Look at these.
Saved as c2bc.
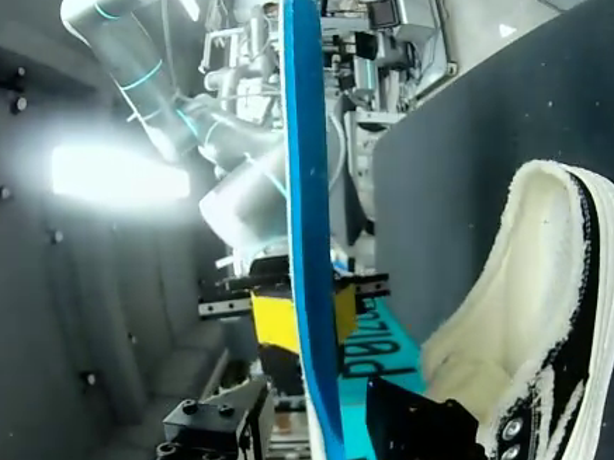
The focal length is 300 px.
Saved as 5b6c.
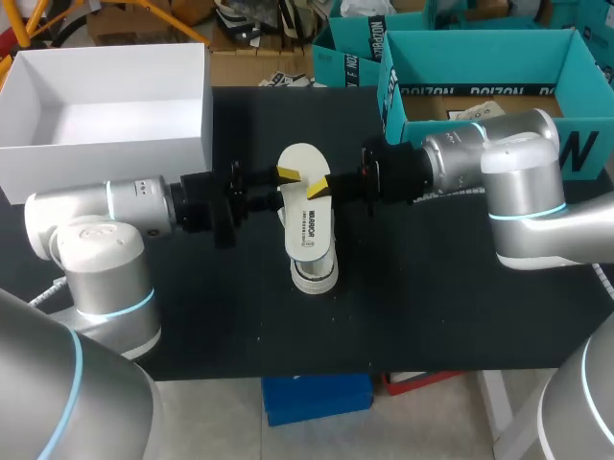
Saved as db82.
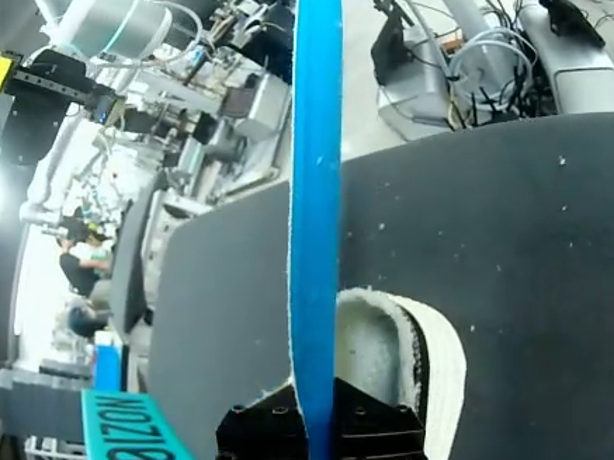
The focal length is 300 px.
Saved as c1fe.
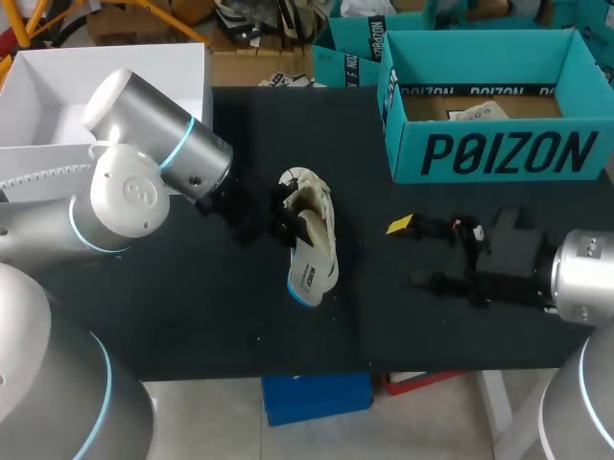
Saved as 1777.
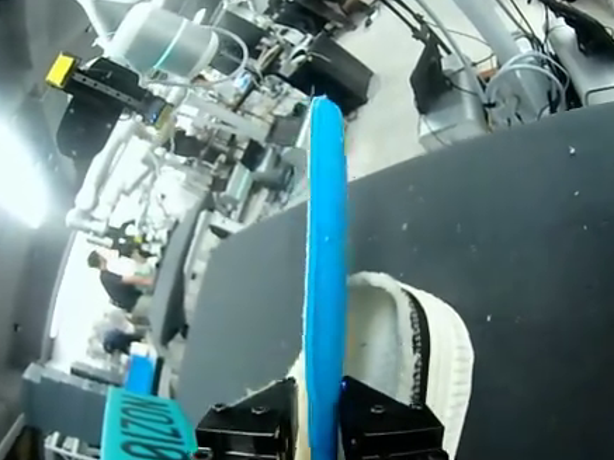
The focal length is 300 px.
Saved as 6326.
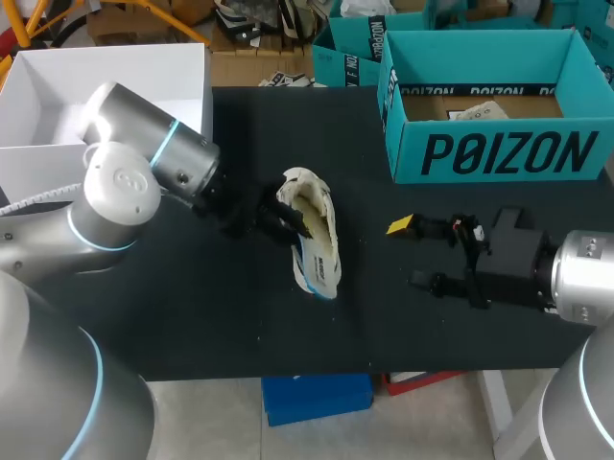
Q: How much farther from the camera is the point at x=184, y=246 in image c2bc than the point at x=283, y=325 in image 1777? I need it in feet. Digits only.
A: 14
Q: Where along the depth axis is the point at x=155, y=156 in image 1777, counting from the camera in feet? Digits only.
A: 6
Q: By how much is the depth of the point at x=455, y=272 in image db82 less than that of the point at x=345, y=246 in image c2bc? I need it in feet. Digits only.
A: 4
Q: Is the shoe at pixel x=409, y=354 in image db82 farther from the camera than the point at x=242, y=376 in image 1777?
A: No
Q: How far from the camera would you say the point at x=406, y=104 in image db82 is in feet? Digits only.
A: 3
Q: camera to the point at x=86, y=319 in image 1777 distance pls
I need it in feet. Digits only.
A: 12
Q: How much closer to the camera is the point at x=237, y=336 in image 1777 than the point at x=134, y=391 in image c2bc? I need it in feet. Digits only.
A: 8
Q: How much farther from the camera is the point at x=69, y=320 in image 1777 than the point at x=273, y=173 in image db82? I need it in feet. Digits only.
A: 5
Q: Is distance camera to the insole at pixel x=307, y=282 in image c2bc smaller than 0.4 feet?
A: Yes
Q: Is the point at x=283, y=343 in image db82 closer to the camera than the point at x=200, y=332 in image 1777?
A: Yes
